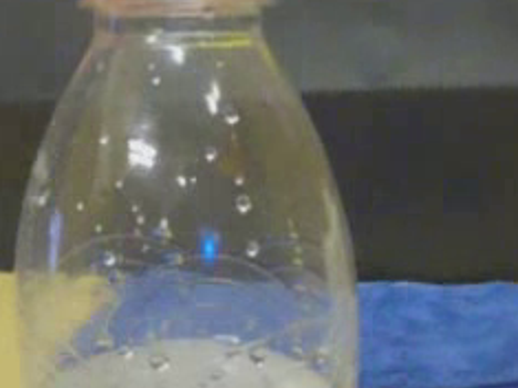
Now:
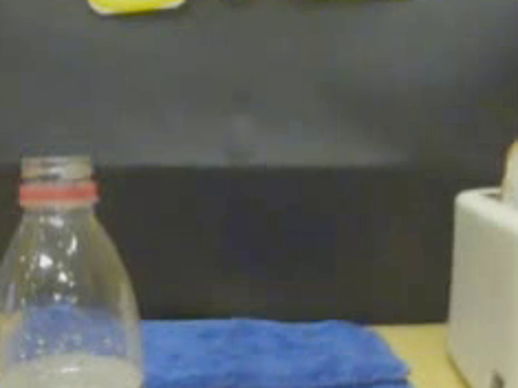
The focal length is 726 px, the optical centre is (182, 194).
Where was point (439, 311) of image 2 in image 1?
out of view
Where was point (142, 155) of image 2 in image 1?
hidden
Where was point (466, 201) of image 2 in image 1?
out of view
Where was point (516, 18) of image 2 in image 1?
out of view
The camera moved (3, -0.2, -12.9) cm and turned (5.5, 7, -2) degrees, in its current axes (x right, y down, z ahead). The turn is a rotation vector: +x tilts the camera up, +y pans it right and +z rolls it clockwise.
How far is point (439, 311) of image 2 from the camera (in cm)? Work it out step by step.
Same point in image 1: out of view, so can't triangulate
Depth ≈ 62.8 cm
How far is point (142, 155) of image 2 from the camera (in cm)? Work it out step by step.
Same point in image 1: hidden, so can't triangulate
Depth ≈ 67.9 cm
